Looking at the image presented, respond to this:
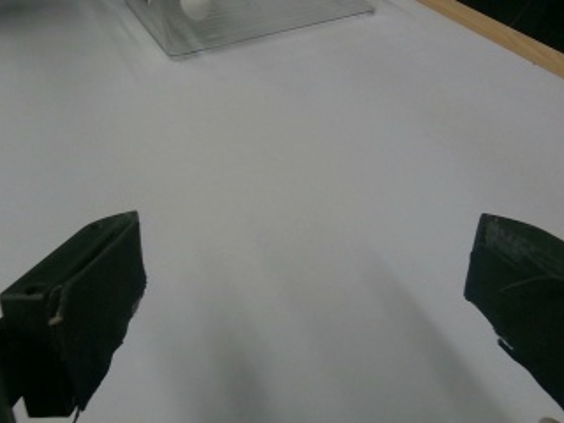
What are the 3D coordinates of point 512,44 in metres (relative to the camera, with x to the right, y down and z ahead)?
(0.269, -0.195, 0.457)

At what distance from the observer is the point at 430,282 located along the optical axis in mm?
216

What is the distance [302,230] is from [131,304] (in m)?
0.159

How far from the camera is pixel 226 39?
0.380 m

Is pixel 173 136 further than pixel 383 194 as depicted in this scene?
Yes

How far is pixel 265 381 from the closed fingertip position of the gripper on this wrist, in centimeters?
9.8

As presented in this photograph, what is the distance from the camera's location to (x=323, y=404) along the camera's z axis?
172mm

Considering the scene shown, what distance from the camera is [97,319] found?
0.230ft

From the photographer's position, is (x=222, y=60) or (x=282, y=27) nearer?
(x=222, y=60)

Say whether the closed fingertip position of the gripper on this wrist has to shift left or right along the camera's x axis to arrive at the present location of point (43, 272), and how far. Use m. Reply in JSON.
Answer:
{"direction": "left", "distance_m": 0.046}

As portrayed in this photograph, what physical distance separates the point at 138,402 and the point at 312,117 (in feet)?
0.757

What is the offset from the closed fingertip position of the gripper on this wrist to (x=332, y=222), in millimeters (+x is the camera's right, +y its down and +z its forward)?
(27, 1, 127)

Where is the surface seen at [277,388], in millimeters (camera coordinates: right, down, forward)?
(-2, 81, 175)

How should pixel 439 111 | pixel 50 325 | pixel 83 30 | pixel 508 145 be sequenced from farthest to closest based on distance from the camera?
1. pixel 83 30
2. pixel 439 111
3. pixel 508 145
4. pixel 50 325

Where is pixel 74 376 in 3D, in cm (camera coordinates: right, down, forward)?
(-3.5, 2.8, 6.3)

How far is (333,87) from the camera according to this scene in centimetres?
33.7

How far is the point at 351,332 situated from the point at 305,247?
5.5cm

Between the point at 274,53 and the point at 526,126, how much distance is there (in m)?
0.227

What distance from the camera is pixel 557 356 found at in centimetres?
7.1

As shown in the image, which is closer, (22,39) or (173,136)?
(173,136)

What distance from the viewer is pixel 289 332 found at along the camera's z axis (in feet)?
0.633

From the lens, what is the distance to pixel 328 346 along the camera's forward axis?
0.189 meters

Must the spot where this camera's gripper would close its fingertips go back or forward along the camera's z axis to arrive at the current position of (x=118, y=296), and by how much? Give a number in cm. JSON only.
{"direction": "back", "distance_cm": 3.5}

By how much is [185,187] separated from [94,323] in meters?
0.188

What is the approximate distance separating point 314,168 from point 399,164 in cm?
6.2

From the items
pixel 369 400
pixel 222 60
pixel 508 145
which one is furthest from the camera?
pixel 222 60

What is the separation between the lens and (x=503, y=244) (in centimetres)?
8.3
